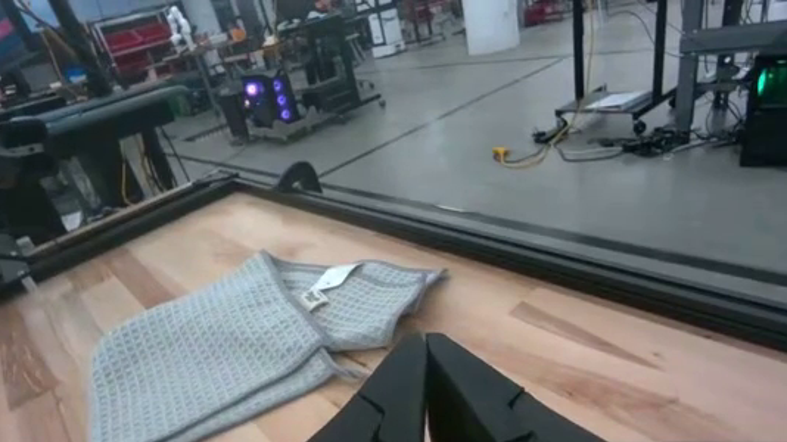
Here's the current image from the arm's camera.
How far must I translate sideways so my jaws align with the cloth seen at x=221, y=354? (in centimetres) Answer in JSON. Use signs: + is left.
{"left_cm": 13.1}
up or down, end-effector frame, gripper line to the cloth, how far
(in centimetres) Answer in JSON. Count up as positive.
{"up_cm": -13.7}
Along the gripper's axis, how far is the cloth ahead of the jaws? (in centimetres) Answer in JSON.
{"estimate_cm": 22.8}
